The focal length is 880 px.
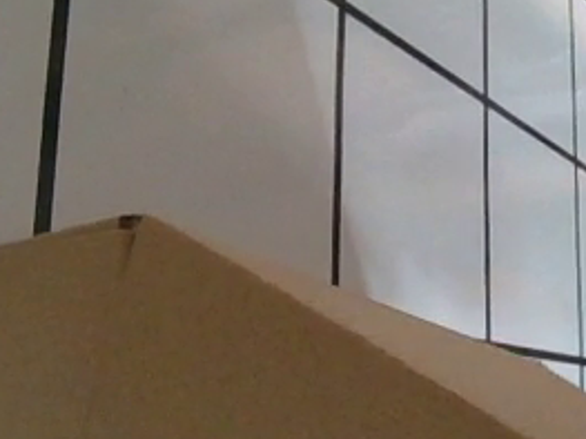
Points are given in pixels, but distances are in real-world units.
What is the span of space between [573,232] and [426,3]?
155 millimetres

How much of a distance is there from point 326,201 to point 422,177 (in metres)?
0.059

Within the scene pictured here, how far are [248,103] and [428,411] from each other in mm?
156

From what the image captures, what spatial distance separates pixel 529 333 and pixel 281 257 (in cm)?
16.5

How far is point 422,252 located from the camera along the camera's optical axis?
0.303 metres

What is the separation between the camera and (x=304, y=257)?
0.253 m

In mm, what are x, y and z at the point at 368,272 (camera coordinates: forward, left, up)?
(277, -24, -17)

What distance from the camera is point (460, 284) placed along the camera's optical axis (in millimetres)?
323

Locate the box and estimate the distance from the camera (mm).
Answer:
(194,406), 118 mm

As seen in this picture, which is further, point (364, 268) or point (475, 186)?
point (475, 186)

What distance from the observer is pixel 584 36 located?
1.515 feet

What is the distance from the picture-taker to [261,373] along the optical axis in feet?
0.369

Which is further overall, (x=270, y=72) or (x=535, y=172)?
(x=535, y=172)

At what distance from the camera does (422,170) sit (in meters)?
0.310

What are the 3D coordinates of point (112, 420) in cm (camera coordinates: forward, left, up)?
(12.7, 2.5, -2.8)

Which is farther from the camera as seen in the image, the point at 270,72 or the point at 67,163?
the point at 270,72

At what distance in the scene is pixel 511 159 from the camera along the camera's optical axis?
1.218ft

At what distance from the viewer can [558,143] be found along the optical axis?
1.365ft
